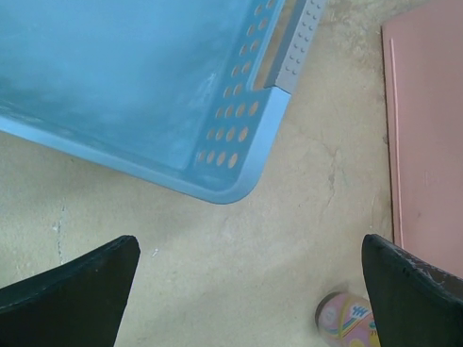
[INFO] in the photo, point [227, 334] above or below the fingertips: Below
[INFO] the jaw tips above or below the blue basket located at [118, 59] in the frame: Below
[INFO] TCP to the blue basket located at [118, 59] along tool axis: 126 millimeters
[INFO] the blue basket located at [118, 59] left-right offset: Left by 84 millimeters
